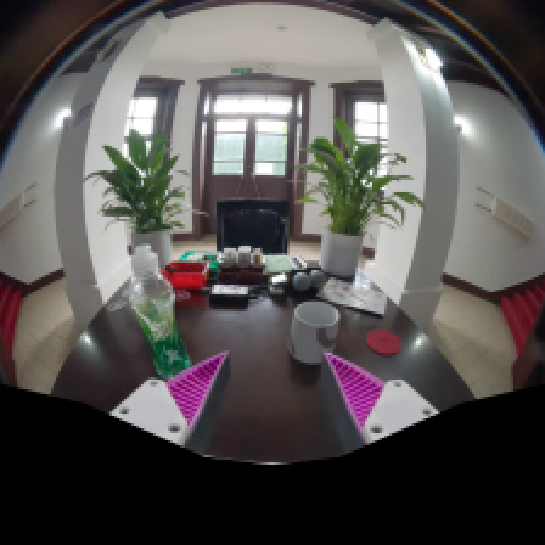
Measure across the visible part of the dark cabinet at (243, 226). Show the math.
Physical span ~ 40.8 cm
Edges: (217, 226), (288, 226)
Apparent span = 288 - 217 = 71 px
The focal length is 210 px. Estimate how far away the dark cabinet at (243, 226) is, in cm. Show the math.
Distance = focal length * physical span / apparent span = 210 * 40.8 / 71 = 120.7 cm
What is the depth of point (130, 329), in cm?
41.2
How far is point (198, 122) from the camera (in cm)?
270.3
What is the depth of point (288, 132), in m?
3.186
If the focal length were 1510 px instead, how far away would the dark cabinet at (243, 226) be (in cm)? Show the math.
Distance = focal length * physical span / apparent span = 1510 * 40.8 / 71 = 867.7 cm
